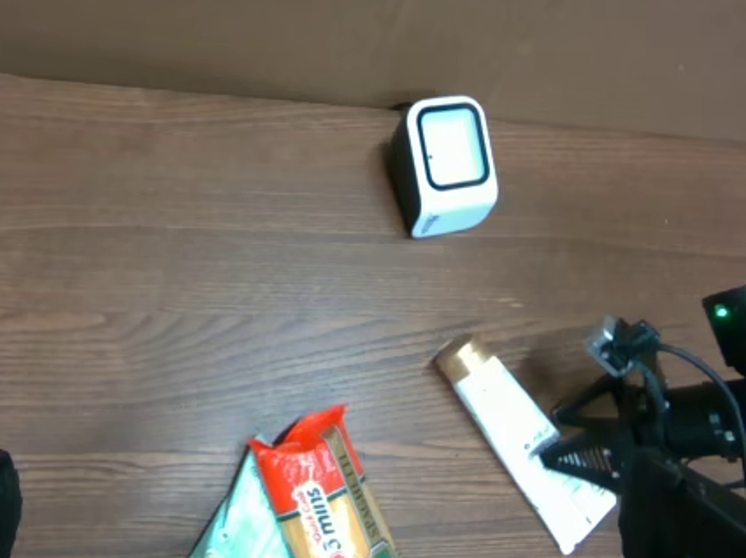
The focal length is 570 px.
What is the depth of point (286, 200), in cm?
60.2
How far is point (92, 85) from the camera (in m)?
0.60
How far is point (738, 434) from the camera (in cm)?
41.9
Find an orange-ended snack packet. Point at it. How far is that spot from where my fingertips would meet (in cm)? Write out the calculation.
Where the fingertips would meet: pixel (307, 482), depth ~ 9.5 cm
Orange-ended snack packet: pixel (334, 527), depth ~ 47.2 cm
Ahead = object depth - fingertip depth = 47.2 - 9.5 = 37.7 cm
Right of the fingertips ~ 1.9 cm
Down from the fingertips ~ 17.1 cm
Total distance = sqrt(ahead**2 + right**2 + down**2) = sqrt(37.7**2 + 1.9**2 + 17.1**2) = 41.4 cm
